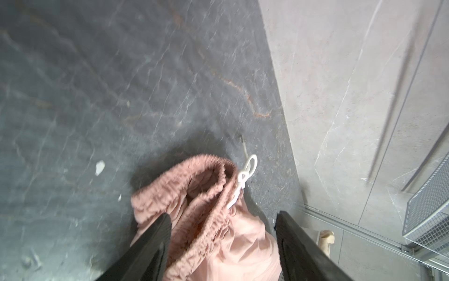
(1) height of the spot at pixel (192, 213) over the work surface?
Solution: 1.4 inches
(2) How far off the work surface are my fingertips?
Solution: 4.3 inches
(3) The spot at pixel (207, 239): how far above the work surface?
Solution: 2.3 inches
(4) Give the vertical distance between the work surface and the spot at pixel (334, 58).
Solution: 4.2 inches
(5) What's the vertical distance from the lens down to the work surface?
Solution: 6.4 inches
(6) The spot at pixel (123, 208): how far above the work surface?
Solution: 0.0 inches
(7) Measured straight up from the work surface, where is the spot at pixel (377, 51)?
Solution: 6.6 inches
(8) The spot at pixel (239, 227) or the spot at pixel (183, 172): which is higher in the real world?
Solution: The spot at pixel (239, 227)
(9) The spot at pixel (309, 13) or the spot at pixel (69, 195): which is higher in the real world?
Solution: The spot at pixel (309, 13)
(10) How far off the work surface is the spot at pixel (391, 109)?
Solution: 8.1 inches
